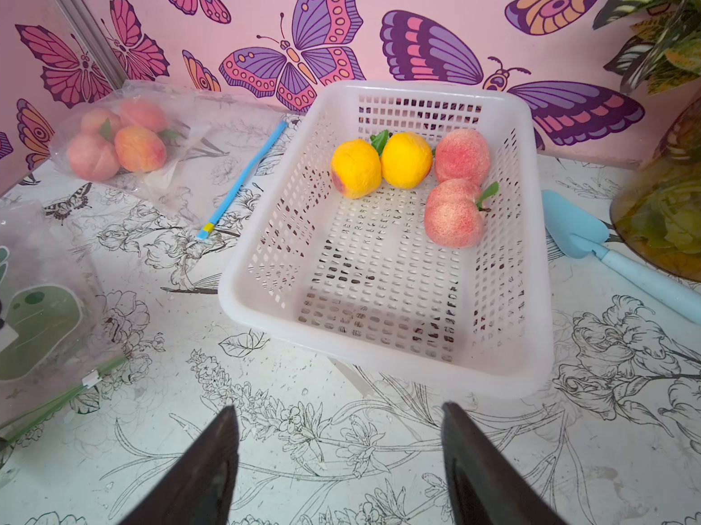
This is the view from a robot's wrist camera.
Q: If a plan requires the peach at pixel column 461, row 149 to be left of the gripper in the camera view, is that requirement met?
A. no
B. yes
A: A
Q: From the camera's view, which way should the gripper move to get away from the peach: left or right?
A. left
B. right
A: A
